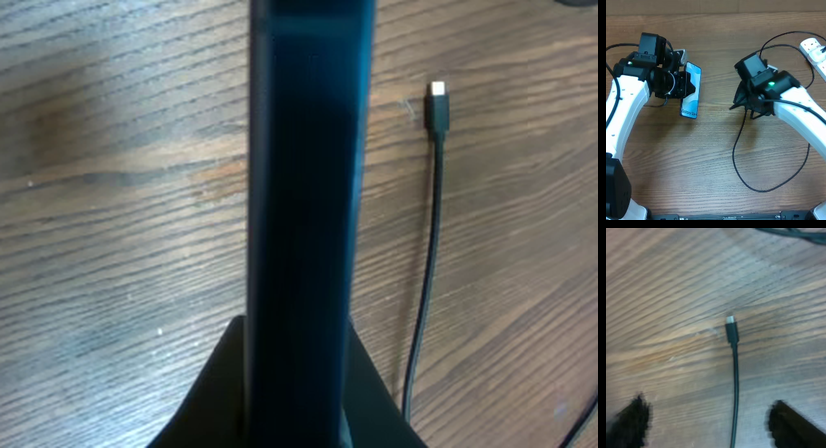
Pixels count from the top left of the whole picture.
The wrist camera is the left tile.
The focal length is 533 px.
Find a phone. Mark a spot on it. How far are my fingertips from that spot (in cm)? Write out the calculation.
Where the fingertips would meet: at (262, 343), depth ≈ 9.5 cm
Phone: at (309, 105), depth ≈ 4.7 cm
Forward = object depth - fingertip depth = 4.7 - 9.5 = -4.8 cm
Right of the fingertips ≈ 0.5 cm
Down from the fingertips ≈ -3.8 cm
Straight-line distance = sqrt(forward^2 + right^2 + down^2) = sqrt((-4.8)^2 + 0.5^2 + (-3.8)^2) = 6.1 cm
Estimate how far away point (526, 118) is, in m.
0.33
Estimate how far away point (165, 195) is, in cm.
23.6
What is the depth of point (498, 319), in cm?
34.0
